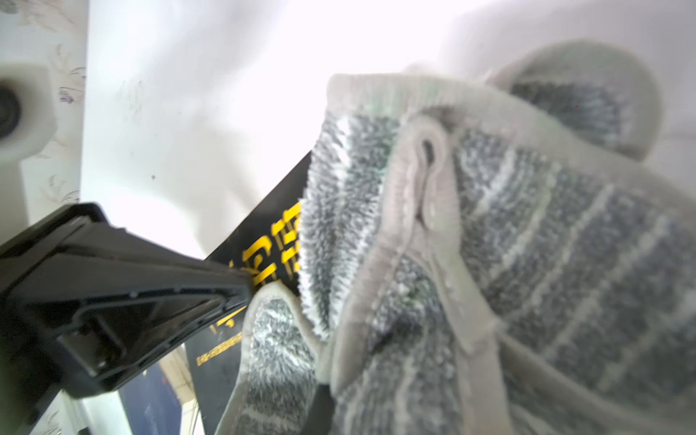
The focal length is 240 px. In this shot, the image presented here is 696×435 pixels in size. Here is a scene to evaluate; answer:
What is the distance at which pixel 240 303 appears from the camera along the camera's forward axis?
137 millimetres

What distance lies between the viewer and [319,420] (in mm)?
65

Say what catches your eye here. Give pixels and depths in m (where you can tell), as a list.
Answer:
- book (270,226): 0.135 m
- cloth (527,263)

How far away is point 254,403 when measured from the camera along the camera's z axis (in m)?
0.12

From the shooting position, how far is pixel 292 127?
0.14 meters

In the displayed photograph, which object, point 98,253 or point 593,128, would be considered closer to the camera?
point 593,128

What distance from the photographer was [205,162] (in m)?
0.19

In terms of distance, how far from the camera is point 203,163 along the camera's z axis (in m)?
0.19

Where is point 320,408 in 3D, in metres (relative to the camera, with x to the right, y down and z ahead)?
(-0.008, 0.050, 0.068)

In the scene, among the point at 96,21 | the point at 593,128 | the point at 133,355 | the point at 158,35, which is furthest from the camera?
the point at 96,21

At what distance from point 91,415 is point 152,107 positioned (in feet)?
1.52

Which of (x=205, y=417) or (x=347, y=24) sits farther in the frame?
(x=205, y=417)

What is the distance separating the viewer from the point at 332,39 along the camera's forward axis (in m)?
0.13

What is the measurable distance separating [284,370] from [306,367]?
1.4 cm

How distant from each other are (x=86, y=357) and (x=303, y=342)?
0.10 metres

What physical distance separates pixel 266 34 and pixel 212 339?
18.8cm

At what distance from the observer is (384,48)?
10.9 centimetres

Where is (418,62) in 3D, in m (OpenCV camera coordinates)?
(0.029, -0.059, 0.100)
